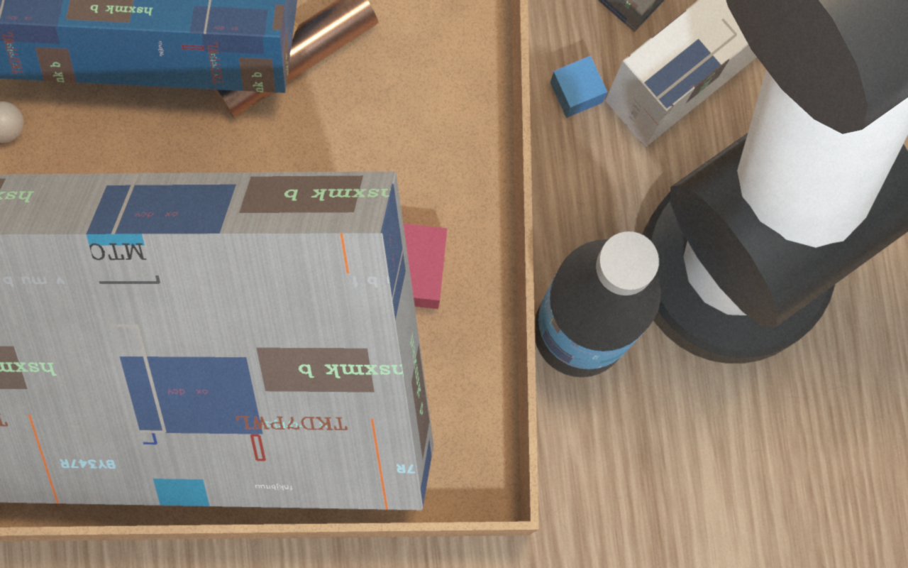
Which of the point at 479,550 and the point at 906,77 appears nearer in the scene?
the point at 906,77

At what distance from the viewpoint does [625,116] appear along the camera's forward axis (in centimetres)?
119.7

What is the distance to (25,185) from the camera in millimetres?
1007

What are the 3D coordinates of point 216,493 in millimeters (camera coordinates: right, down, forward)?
(-136, 120, 1082)

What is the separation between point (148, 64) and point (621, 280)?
1.130 ft

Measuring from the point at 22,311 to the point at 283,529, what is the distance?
0.647 feet

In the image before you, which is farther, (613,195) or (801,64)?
(613,195)

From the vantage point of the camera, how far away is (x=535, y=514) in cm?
108.9

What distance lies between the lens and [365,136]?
119.9 centimetres

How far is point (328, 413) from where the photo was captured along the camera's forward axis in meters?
1.031

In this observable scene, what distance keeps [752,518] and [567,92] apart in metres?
0.289

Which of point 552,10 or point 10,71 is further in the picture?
point 552,10

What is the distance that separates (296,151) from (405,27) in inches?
4.23

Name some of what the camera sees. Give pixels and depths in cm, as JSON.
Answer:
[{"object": "bottle", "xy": [599, 304], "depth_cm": 101.0}]

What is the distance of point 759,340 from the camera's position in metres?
1.153

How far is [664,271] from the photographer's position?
115.8 centimetres

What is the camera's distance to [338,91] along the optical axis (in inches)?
47.36

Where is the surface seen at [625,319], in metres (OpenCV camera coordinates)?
(0.093, 0.019, 1.021)
